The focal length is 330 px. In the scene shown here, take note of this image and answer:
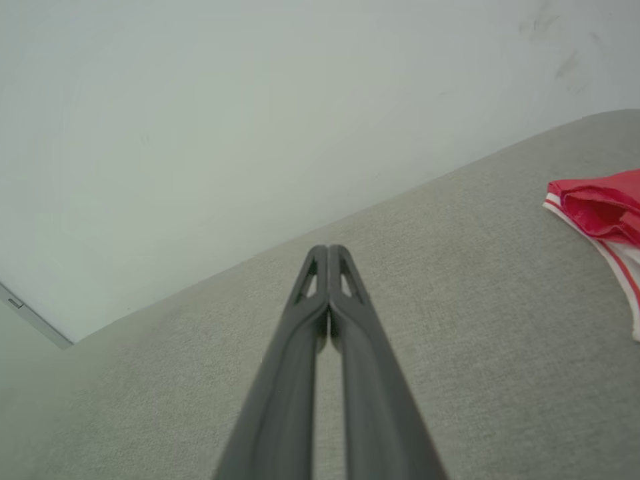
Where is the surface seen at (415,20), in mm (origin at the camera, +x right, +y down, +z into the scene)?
(157, -362, 519)

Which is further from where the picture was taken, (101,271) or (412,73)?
(101,271)

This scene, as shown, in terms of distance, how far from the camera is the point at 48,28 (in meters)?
0.568

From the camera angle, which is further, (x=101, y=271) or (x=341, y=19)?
(x=101, y=271)

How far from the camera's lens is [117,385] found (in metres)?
0.406

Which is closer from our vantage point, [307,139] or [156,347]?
[156,347]

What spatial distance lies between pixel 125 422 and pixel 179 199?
0.491 metres

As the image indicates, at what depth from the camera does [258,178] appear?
0.680m

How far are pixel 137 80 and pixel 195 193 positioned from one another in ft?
0.781

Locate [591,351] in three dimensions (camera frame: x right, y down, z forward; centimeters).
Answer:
(15.8, 6.5, 18.3)

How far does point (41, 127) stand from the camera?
665 millimetres

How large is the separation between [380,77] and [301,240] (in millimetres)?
323

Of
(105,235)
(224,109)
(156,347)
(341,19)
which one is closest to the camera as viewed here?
(156,347)

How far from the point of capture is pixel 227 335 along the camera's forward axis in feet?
1.221

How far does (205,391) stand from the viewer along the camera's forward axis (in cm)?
31.0

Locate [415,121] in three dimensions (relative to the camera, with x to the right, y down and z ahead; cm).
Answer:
(17.7, -22.3, 59.8)

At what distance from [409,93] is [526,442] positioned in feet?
1.822

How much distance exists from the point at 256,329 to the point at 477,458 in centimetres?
23.7

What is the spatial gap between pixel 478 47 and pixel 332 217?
405 mm

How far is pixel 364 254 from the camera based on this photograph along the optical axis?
1.216ft

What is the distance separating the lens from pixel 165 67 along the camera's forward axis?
587 millimetres

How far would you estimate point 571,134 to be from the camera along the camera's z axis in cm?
39.2

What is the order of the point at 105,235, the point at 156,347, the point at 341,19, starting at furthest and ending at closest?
the point at 105,235
the point at 341,19
the point at 156,347
